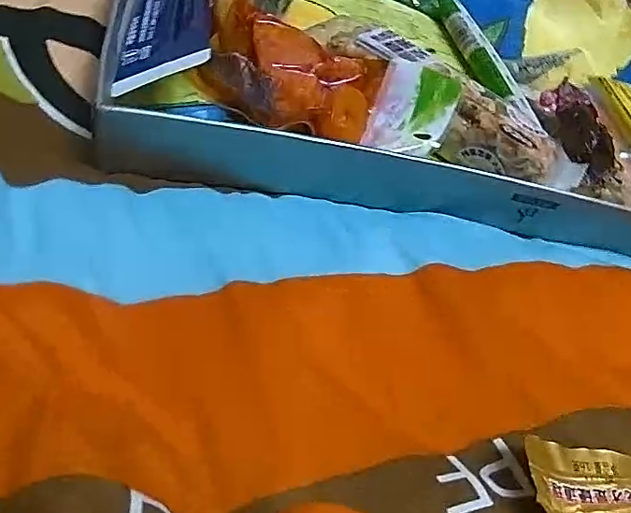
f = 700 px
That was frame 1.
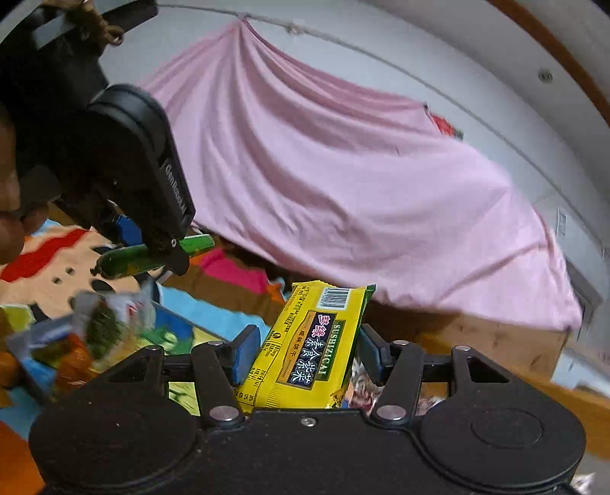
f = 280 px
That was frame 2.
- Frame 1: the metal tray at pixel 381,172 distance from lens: 275 millimetres
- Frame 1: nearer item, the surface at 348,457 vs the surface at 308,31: The surface at 348,457
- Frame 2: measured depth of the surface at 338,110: 712 millimetres
